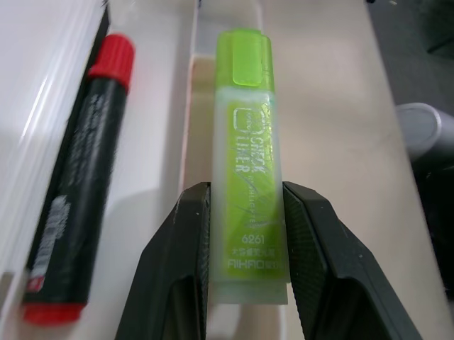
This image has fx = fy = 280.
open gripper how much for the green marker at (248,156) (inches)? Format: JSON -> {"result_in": 0.9}
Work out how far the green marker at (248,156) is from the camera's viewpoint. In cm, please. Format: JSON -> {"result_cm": 9.2}
